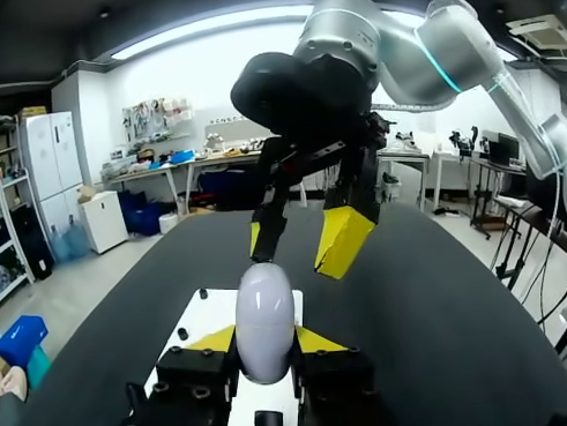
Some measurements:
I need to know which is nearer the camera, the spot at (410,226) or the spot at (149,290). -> spot at (149,290)
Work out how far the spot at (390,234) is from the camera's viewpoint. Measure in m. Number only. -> 0.49
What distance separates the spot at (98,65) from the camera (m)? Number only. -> 2.45
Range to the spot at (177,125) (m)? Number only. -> 2.97
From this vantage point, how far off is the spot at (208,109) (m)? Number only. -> 2.91
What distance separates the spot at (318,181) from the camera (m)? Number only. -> 3.16
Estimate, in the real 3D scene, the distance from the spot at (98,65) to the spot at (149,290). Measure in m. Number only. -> 4.18
